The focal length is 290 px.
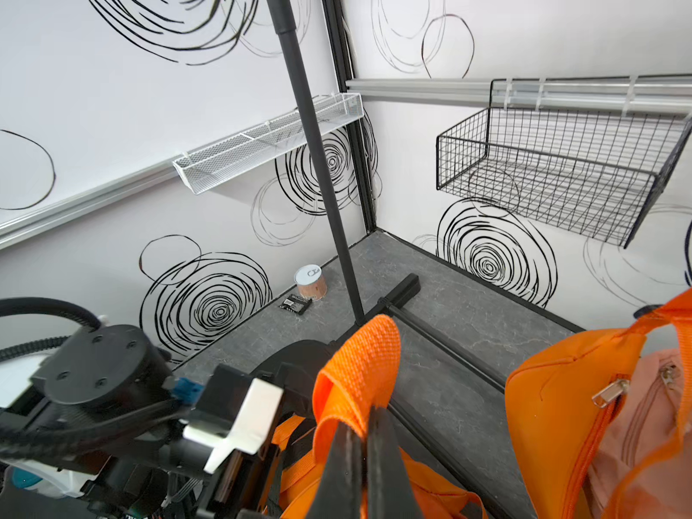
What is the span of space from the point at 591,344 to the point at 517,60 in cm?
44.6

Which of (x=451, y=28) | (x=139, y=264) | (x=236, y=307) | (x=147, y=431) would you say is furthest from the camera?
(x=236, y=307)

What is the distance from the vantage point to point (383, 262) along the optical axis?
0.853m

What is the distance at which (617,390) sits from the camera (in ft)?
0.708

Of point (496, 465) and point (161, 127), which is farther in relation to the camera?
point (161, 127)

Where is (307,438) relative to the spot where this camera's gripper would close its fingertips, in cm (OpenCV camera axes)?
(-7.0, 23.1, 40.0)

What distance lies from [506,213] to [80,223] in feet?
2.829

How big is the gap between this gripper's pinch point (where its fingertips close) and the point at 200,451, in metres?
0.204

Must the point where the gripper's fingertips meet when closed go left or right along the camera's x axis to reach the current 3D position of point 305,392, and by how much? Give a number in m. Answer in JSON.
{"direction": "left", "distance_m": 0.042}

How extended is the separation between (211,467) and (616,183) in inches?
24.43

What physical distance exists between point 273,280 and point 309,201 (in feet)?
0.801

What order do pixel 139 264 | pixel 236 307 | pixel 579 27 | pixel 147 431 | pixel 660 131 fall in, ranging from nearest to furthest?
pixel 147 431, pixel 660 131, pixel 579 27, pixel 139 264, pixel 236 307

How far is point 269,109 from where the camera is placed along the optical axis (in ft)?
2.313

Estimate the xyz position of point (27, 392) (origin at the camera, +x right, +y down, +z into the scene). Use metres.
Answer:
(-0.260, 0.102, 0.254)

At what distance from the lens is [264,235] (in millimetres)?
822

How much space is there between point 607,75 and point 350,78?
1.853ft

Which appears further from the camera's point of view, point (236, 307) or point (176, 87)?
point (236, 307)

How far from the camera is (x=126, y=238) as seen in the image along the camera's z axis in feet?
2.085

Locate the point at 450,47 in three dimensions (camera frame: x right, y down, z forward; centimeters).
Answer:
(20.1, -38.0, 54.4)

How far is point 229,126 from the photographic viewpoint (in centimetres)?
66.9

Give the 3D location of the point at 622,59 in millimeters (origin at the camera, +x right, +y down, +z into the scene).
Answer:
(371, -250, 365)

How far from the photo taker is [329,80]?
0.768 meters

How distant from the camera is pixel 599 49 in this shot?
0.378 metres

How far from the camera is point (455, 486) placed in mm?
407

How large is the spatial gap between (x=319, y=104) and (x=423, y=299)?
1.735ft

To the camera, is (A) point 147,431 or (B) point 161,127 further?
(B) point 161,127

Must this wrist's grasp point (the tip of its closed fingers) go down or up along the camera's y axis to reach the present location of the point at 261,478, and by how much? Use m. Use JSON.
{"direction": "down", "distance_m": 0.123}
